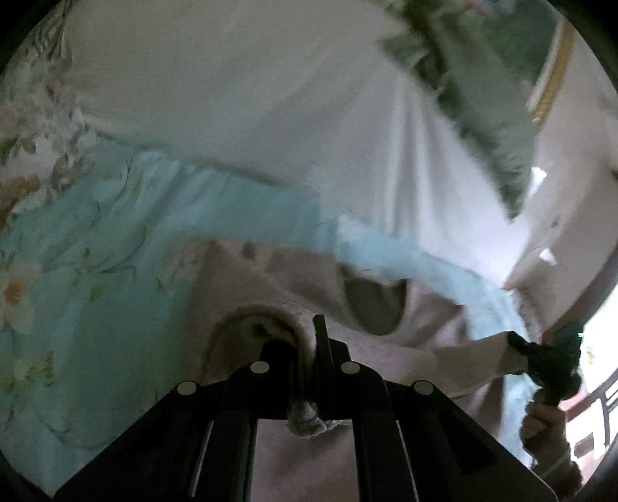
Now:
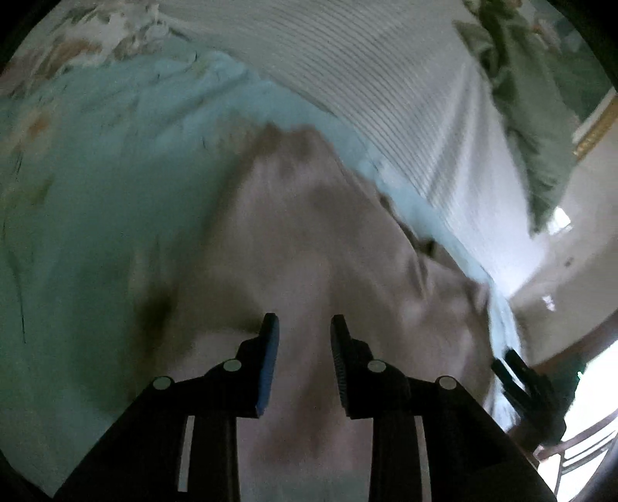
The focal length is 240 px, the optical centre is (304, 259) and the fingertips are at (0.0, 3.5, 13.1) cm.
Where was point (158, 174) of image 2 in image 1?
[129, 331]
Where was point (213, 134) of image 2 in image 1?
[164, 268]
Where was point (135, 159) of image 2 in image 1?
[104, 319]
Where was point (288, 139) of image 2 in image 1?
[236, 247]
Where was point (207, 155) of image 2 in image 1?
[164, 296]
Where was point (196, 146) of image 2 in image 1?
[152, 288]
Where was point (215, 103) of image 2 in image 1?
[158, 229]
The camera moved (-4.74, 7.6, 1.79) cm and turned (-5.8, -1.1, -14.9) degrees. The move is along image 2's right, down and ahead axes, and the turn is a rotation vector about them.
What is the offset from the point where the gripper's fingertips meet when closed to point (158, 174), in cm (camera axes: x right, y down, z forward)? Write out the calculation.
Same point in image 1: (129, 331)
Lens distortion: too large to triangulate
Depth ≈ 16.3 cm
Right of the camera ≈ -12.1 cm
Down from the camera ≈ -7.1 cm
Offset = (right, down, depth) - fingertips = (-12.1, -7.1, 16.3) - (0.0, 3.5, 13.1) = (-12.1, -10.6, 3.2) cm
Would closing now pinch that exact spot? no
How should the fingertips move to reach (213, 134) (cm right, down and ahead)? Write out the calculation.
Same point in image 1: (164, 268)
Lens distortion: too large to triangulate
Depth ≈ 21.1 cm
Right of the camera ≈ -9.5 cm
Down from the camera ≈ -13.0 cm
Offset = (right, down, depth) - fingertips = (-9.5, -13.0, 21.1) - (0.0, 3.5, 13.1) = (-9.5, -16.5, 8.0) cm
Would closing now pinch that exact spot? no
